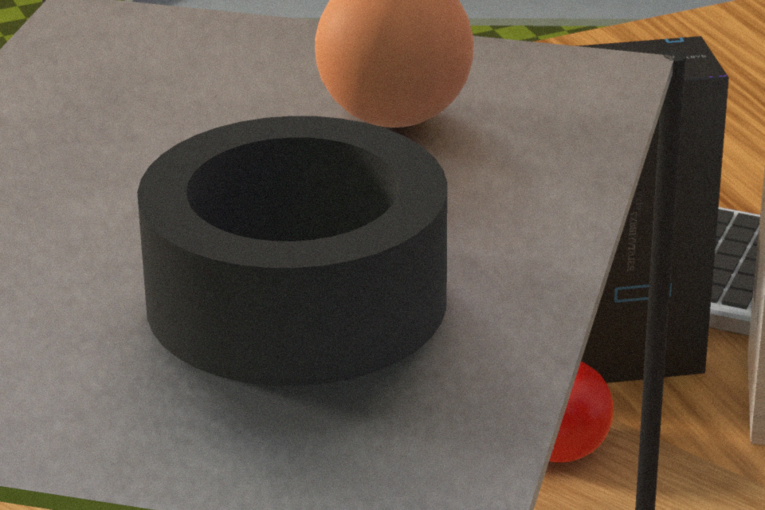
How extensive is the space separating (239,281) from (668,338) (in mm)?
606

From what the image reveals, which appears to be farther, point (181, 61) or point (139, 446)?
point (181, 61)

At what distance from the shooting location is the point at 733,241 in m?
1.419

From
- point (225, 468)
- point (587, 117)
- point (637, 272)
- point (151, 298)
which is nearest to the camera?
point (225, 468)

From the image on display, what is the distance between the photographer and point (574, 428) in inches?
47.49

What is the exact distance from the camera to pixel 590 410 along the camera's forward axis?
1.208 m

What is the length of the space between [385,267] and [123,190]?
17.1 centimetres

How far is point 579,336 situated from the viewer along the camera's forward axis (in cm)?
77.6

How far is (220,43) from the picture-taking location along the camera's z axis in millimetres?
988

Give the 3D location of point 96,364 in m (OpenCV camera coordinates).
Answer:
(-0.101, 0.039, 0.764)

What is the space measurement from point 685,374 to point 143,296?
1.904 feet

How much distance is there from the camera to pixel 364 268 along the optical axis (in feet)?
2.409

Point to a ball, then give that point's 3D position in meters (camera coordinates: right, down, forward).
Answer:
(394,57), at (0.005, -0.080, 0.873)

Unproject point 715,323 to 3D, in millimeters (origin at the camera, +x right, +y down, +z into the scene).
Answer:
(208, 43, 1353)

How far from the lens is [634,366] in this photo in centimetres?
130.2

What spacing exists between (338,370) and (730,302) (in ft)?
2.116

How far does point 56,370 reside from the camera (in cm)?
76.1
